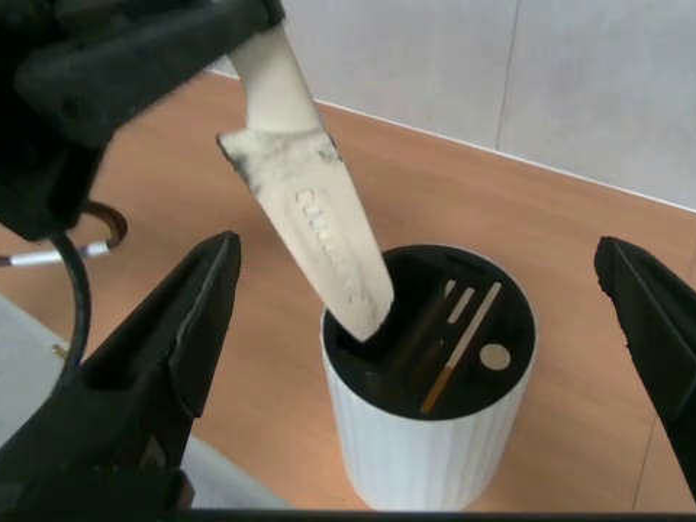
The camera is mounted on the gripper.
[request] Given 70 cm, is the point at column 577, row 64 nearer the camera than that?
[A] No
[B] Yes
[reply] B
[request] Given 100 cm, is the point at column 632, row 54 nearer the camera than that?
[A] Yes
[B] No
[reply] A
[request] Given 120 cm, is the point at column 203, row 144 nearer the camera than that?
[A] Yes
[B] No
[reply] A
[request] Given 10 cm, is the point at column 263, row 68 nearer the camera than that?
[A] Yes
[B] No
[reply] B
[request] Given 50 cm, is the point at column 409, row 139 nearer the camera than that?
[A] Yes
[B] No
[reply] B
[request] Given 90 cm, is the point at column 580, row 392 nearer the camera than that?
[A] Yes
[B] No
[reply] A
